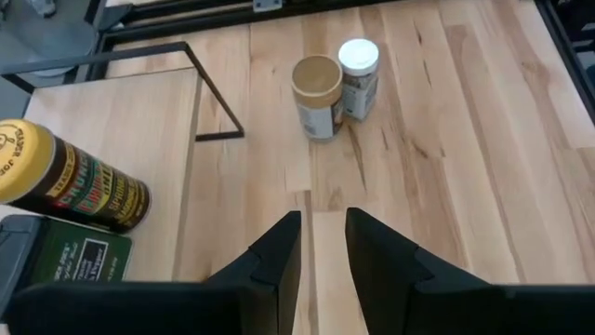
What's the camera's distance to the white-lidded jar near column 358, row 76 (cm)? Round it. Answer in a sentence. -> In this image, the depth of the white-lidded jar near column 358, row 76 is roughly 34 centimetres.
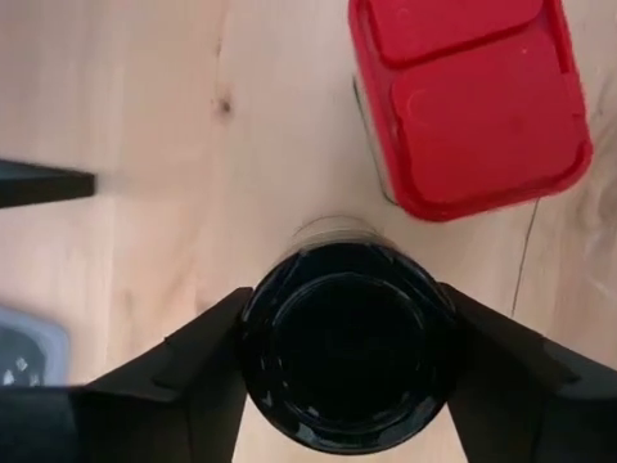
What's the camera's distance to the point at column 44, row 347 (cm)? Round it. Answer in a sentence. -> In this image, the depth of the point at column 44, row 347 is roughly 20 centimetres.
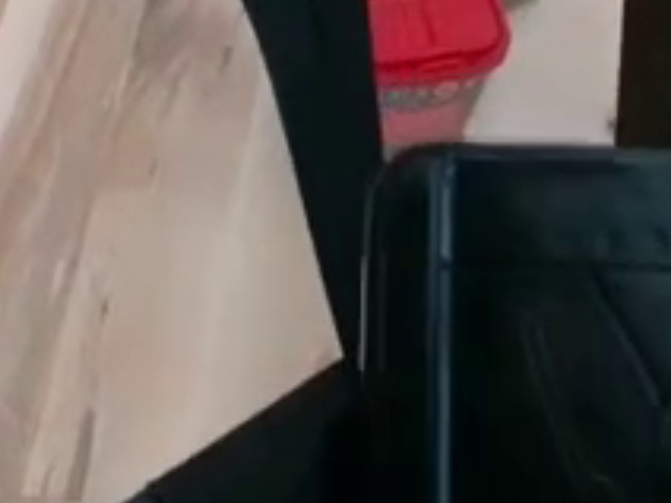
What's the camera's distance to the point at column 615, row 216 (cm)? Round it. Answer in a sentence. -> In this image, the depth of the point at column 615, row 216 is roughly 8 centimetres.
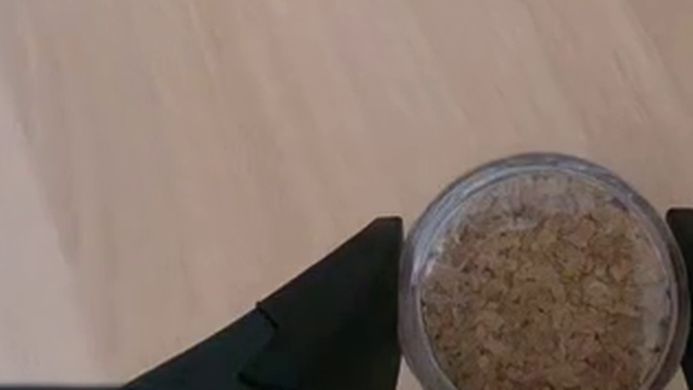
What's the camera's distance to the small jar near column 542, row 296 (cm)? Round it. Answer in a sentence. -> In this image, the depth of the small jar near column 542, row 296 is roughly 8 centimetres.
